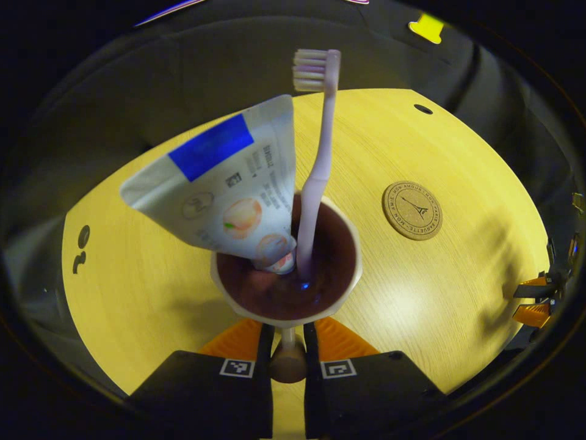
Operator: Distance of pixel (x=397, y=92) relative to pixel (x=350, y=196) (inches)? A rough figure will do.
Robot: Roughly 19 in.
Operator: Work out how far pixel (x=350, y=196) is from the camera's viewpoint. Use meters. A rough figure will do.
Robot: Roughly 0.24 m.
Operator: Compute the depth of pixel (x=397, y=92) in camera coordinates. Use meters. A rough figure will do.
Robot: It's roughly 0.39 m from the lens.
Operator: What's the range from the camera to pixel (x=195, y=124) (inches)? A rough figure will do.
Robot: About 12 in.
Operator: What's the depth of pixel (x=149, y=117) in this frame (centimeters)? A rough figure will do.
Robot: Close to 22 cm.
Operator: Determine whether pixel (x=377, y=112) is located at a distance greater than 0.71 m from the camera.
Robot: no
